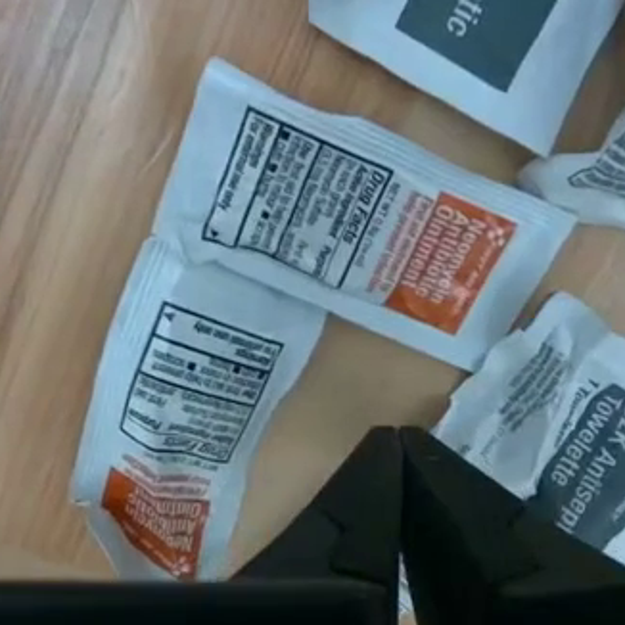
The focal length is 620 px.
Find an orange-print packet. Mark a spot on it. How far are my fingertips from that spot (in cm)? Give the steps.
Where the fingertips would meet: at (401, 459), depth ~ 11.0 cm
Orange-print packet: at (183, 415), depth ~ 10.3 cm
Ahead = object depth - fingertip depth = 10.3 - 11.0 = -0.7 cm
Right of the fingertips ~ -3.7 cm
Down from the fingertips ~ -0.8 cm
Total distance = sqrt(ahead**2 + right**2 + down**2) = sqrt((-0.7)**2 + (-3.7)**2 + (-0.8)**2) = 3.8 cm
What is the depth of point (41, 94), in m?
0.086
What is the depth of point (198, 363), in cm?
10.0
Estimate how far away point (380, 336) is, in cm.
10.6
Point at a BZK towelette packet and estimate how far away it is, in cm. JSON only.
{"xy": [599, 441], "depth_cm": 12.0}
